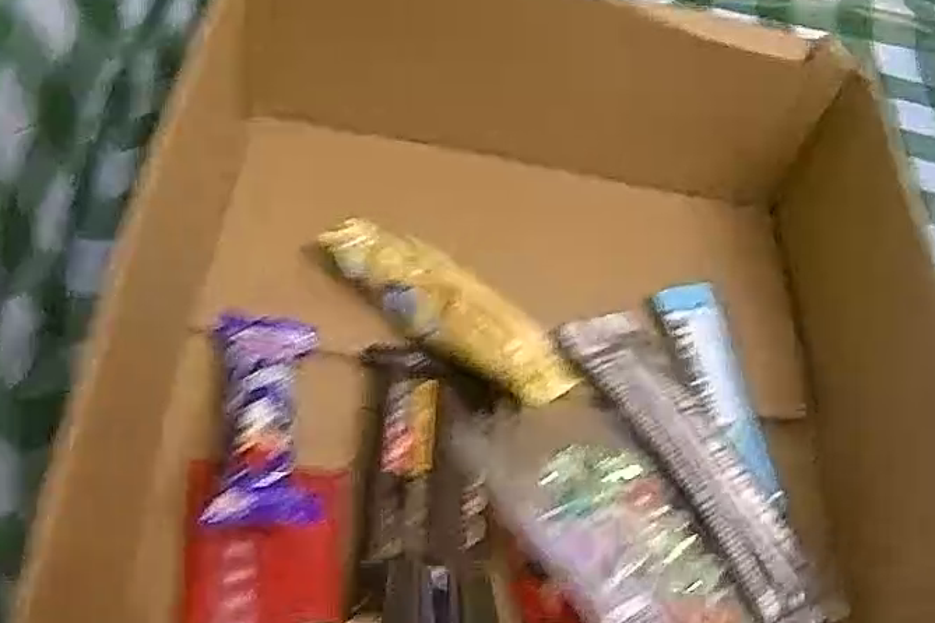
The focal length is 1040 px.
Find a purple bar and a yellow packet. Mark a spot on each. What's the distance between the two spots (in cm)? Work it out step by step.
Purple bar: at (260, 425), depth ≈ 35.5 cm
Yellow packet: at (453, 308), depth ≈ 40.5 cm
Difference across the image ≈ 7.9 cm
Depth difference = 40.5 - 35.5 = 5.0 cm
Total distance = √(difference across the image² + depth difference²) = √(7.9² + 5.0²) = 9.3 cm
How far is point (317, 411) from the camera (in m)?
0.398
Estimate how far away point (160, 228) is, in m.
0.335
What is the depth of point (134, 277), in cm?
30.8
